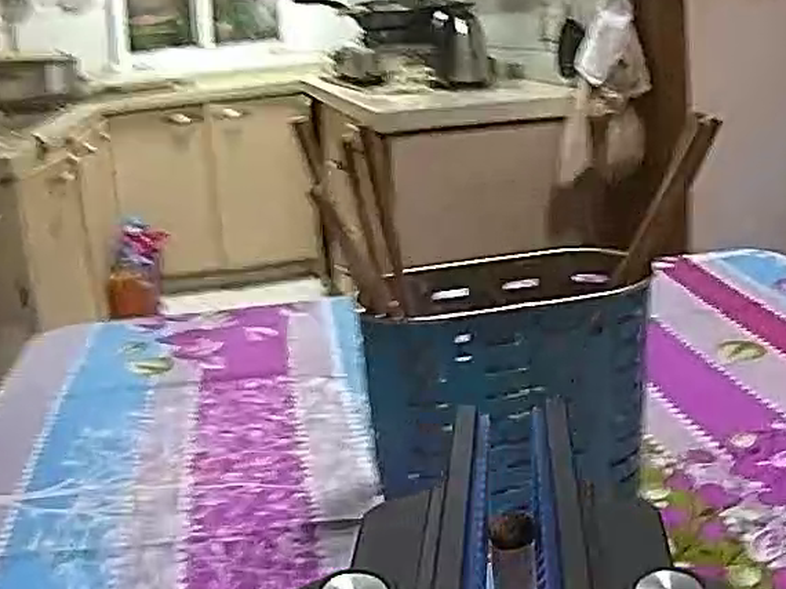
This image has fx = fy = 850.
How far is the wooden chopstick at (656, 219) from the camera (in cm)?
43.9
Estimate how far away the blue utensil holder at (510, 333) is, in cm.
43.1
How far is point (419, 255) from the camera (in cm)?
192.8
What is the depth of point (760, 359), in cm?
64.8
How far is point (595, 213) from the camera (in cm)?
204.8
